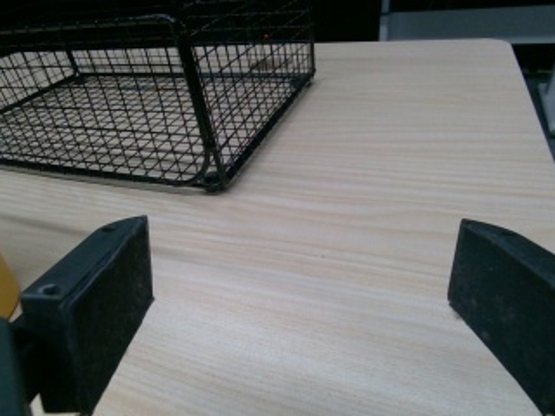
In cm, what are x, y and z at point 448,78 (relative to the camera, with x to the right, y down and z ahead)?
(15.9, -12.1, 35.7)

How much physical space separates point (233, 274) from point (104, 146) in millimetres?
195

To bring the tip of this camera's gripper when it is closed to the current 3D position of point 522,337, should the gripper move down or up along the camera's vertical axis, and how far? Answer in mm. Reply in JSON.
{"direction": "down", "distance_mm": 18}

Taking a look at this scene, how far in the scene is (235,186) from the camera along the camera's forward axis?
249 mm

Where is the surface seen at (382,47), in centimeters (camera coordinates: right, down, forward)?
(12.4, -19.0, 44.9)

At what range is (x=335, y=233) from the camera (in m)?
0.205

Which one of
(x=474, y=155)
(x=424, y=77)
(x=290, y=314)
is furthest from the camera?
(x=424, y=77)

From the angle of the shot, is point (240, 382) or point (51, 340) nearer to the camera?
point (51, 340)

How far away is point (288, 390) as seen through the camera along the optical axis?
0.457 ft

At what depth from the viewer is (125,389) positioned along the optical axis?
14.4cm

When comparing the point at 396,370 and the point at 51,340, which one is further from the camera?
the point at 396,370

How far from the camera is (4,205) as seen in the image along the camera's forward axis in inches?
10.13

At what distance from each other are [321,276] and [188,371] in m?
0.073

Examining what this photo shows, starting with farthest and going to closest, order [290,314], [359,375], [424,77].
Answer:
1. [424,77]
2. [290,314]
3. [359,375]

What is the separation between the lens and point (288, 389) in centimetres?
14.0

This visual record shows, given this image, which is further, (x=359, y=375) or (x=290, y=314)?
(x=290, y=314)

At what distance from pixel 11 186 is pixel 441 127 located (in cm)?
32.9

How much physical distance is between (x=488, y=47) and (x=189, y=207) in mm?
373

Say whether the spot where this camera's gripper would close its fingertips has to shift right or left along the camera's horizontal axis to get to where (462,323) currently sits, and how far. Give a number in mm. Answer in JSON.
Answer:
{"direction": "right", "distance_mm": 71}

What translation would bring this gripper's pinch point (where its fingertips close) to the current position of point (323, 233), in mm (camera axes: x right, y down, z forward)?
(20, 7, 93)

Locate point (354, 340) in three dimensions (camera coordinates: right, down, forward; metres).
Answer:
(0.031, 0.054, 0.153)

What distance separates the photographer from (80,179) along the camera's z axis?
0.275 metres

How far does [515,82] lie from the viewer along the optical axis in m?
0.334

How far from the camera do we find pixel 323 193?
0.767 feet

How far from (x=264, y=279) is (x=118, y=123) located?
24.1 cm

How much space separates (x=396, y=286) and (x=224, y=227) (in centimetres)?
9.8

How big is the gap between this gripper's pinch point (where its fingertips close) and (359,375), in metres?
0.069
